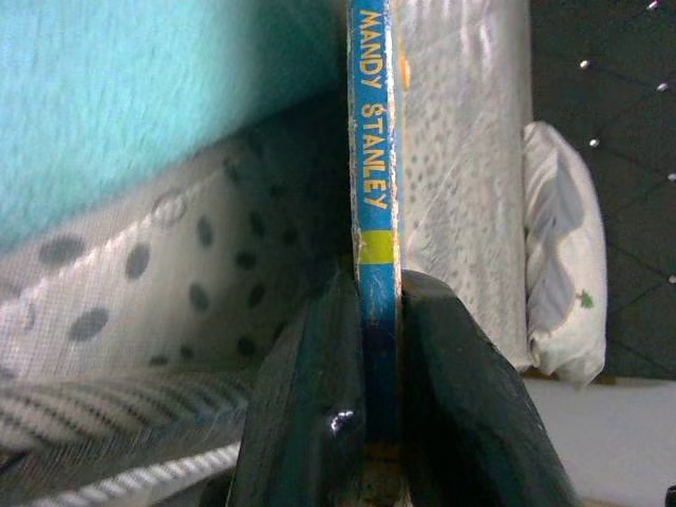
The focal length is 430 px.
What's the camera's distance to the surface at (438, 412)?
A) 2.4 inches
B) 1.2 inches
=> A)
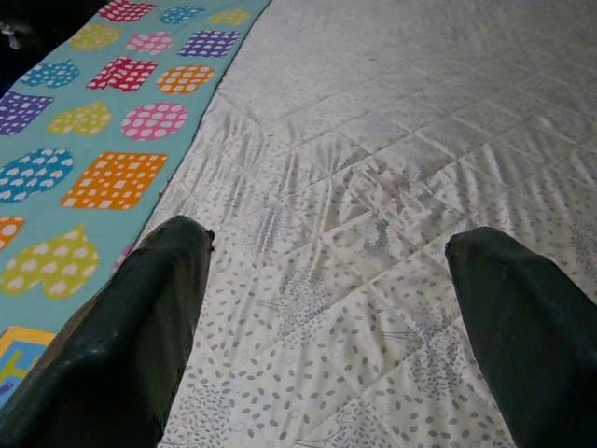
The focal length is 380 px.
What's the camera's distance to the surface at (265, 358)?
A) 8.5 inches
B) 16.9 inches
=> B)
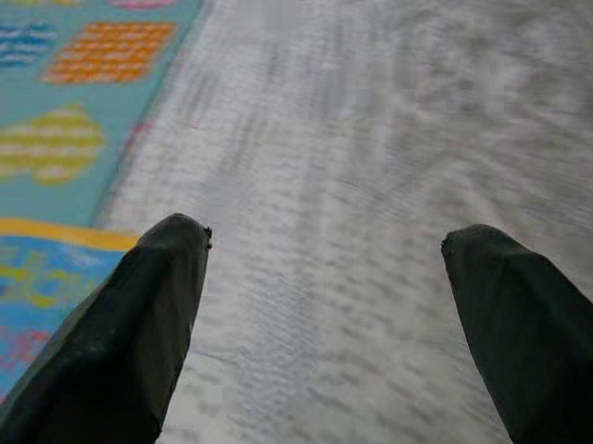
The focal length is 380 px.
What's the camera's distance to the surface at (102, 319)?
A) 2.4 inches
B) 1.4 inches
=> A)
